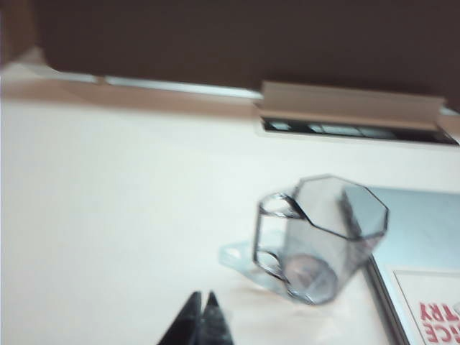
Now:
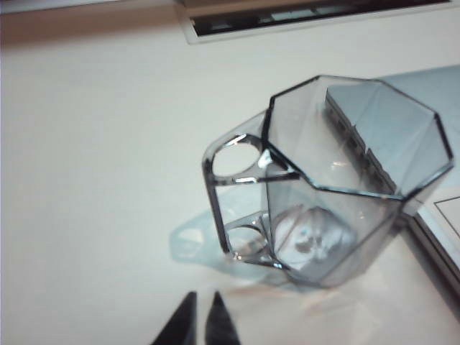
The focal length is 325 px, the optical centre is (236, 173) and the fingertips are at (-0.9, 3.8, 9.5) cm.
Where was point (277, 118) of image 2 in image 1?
[303, 192]
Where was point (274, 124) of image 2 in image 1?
[300, 194]
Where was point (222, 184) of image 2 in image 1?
[266, 215]
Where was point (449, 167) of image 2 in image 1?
[383, 233]
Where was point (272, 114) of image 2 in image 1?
[301, 189]
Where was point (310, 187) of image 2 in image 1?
[309, 224]
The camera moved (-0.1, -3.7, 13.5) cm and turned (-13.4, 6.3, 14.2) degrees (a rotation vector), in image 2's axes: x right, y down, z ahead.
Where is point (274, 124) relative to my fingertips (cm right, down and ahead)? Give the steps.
In image 1: (300, 194)
Lens distortion: small
With the camera's turn undone = (300, 194) rotated by (13.4, -6.3, -14.2) degrees = (258, 106)
Shift in y = 106 − 124 = -18 px
Pixels from centre = 106 − 173 = -67 px
Depth = (focal length × move down − pixels from centre × move ahead) ÷ shift = (325 × (-3.7) − (-67) × 13.5) ÷ (-18) = (-1202.5 − (-904.5)) ÷ (-18) = -298 ÷ (-18) = 16.6 cm
Right of the camera = (x − centre x) × depth ÷ focal length = (274 − 236) × 16.6 ÷ 325 = 1.9 cm
Down from the camera = (y − centre y) × depth ÷ focal length = (124 − 173) × 16.6 ÷ 325 = -2.5 cm
Offset = (right, down, depth) − fingertips = (1.9, -2.5, 16.6) − (-0.9, 3.8, 9.5) = (2.8, -6.3, 7.1) cm
Between the fingers? no
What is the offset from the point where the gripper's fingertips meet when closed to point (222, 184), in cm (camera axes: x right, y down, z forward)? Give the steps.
In image 1: (266, 215)
Lens distortion: small
With the camera's turn undone = (266, 215) rotated by (13.4, -6.3, -14.2) degrees = (230, 135)
Shift in y = 135 − 184 = -49 px
Pixels from centre = 135 − 173 = -38 px
Depth = (focal length × move down − pixels from centre × move ahead) ÷ shift = (325 × (-3.7) − (-38) × 13.5) ÷ (-49) = (-1202.5 − (-513)) ÷ (-49) = -689.5 ÷ (-49) = 14.1 cm
Right of the camera = (x − centre x) × depth ÷ focal length = (222 − 236) × 14.1 ÷ 325 = -0.6 cm
Down from the camera = (y − centre y) × depth ÷ focal length = (184 − 173) × 14.1 ÷ 325 = 0.5 cm
Offset = (right, down, depth) − fingertips = (-0.6, 0.5, 14.1) − (-0.9, 3.8, 9.5) = (0.3, -3.3, 4.6) cm
Between the fingers? no
